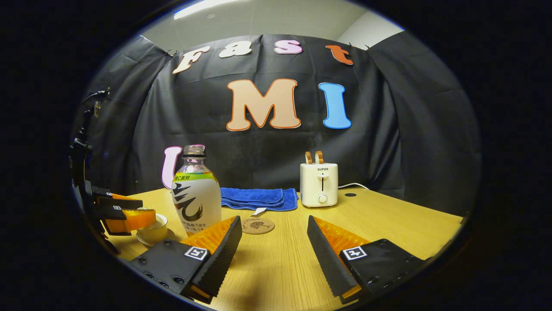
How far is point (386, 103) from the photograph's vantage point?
638 millimetres

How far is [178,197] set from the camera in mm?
121

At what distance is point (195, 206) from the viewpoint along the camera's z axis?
5.02 inches

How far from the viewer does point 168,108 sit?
2.322 feet

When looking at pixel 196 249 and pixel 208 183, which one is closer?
pixel 196 249

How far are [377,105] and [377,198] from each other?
648 millimetres

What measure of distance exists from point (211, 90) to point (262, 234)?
2.851 feet

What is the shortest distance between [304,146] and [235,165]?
15.66 inches

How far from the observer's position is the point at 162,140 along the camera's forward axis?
2.347 feet

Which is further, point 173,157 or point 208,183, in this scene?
point 173,157

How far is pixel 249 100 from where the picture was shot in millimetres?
683

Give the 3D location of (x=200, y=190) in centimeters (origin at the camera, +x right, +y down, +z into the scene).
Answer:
(-8.4, 4.0, 13.5)

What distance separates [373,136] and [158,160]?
1.400 metres

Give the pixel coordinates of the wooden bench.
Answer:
(388,220)

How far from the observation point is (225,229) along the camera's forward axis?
0.379 feet

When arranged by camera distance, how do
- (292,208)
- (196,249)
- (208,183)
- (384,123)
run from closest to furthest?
(196,249) < (208,183) < (292,208) < (384,123)

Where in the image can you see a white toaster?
[318,184]

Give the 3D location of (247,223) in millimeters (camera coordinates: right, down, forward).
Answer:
(-85, 215, 366)

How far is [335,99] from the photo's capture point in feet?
2.245
